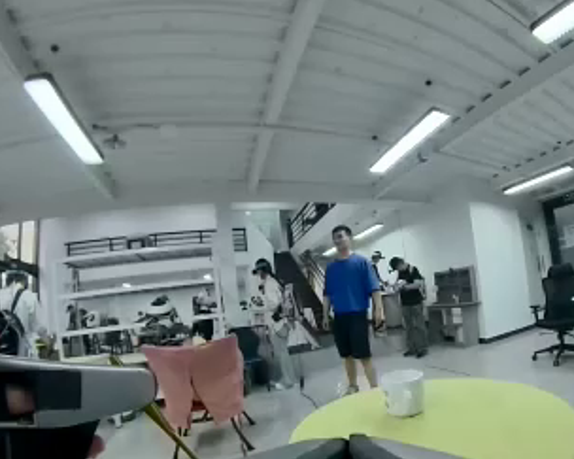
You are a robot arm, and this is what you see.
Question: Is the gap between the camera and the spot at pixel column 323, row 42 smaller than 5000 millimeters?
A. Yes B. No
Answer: A. Yes

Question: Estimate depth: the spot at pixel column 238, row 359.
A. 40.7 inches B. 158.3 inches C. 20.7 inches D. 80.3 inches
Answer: D. 80.3 inches

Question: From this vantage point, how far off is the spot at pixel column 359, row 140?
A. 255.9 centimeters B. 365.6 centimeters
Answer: B. 365.6 centimeters

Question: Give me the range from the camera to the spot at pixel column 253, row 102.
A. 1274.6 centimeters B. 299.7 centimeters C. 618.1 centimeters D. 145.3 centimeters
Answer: B. 299.7 centimeters

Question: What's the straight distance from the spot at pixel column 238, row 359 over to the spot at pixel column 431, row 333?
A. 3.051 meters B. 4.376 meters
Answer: B. 4.376 meters

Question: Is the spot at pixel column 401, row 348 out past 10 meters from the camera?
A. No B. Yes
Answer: A. No

